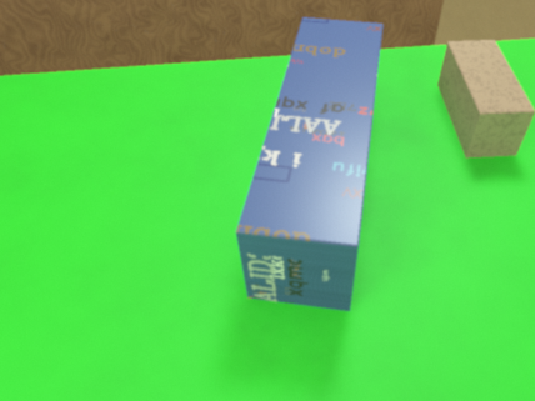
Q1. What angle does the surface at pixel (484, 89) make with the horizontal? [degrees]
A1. 0

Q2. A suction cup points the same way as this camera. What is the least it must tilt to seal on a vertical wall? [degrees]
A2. 48

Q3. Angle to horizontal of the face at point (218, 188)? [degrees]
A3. 0

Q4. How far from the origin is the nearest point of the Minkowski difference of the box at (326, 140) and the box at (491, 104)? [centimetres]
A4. 5.8

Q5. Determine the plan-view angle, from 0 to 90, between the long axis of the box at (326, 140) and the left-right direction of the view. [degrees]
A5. 78

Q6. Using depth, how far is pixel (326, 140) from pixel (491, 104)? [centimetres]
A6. 14.0

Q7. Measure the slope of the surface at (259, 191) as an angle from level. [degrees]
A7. 0

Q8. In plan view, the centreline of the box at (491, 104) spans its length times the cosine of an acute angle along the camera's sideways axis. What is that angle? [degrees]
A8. 89

